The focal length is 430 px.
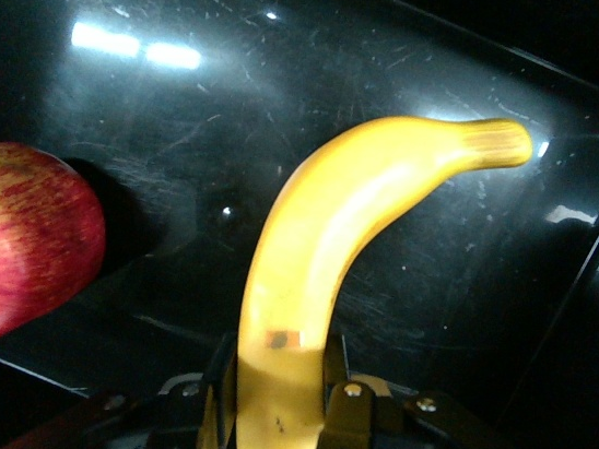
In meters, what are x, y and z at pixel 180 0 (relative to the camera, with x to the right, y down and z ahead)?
(-0.049, -0.092, 0.171)

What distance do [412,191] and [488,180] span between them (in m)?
0.06

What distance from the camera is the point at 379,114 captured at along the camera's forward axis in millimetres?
176

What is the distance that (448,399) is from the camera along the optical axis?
11.3 centimetres

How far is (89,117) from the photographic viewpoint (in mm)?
184

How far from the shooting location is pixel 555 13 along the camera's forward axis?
0.14m

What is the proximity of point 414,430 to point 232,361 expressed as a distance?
0.06 m

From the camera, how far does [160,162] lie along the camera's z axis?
0.18m

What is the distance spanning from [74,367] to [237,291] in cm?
8.9

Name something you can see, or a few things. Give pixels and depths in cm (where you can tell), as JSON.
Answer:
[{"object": "apple", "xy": [10, 244], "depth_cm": 13.1}, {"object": "box floor", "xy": [283, 90]}, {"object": "banana", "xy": [327, 244], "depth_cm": 13.2}]

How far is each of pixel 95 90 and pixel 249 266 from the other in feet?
0.33

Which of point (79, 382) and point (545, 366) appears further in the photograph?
point (79, 382)

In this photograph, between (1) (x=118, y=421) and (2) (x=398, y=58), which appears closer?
(1) (x=118, y=421)

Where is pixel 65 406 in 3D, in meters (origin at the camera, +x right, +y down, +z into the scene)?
(-0.108, 0.084, 0.198)

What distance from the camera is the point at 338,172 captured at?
0.435 ft

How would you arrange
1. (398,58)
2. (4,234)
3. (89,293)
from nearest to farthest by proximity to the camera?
(4,234)
(398,58)
(89,293)

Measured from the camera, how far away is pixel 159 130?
182mm

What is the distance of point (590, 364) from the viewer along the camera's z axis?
0.535 ft
